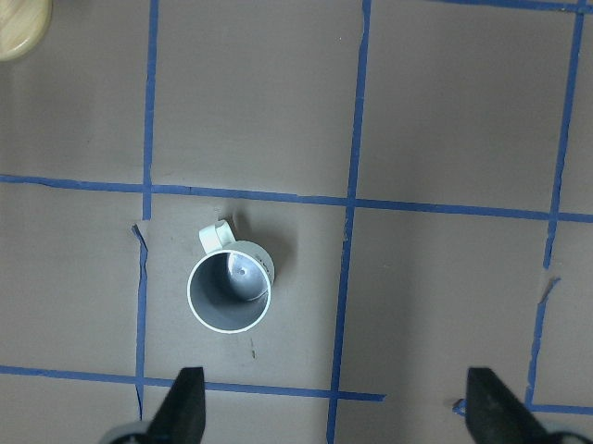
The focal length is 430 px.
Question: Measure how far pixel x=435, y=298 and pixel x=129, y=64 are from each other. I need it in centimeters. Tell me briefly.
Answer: My estimate is 45.0 cm.

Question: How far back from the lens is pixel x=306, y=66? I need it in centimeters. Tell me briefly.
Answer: Its depth is about 49.0 cm.

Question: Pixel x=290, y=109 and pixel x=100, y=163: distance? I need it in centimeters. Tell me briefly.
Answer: 23.0 cm or so.

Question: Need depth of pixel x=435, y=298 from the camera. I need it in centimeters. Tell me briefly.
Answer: Close to 51.6 cm.

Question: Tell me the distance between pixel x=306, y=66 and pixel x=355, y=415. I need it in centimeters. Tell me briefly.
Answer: It comes to 42.5 cm.

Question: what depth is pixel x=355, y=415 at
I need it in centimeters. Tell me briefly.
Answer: About 53.2 cm from the camera.

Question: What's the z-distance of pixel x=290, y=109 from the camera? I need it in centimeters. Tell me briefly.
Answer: Depth: 49.5 cm.

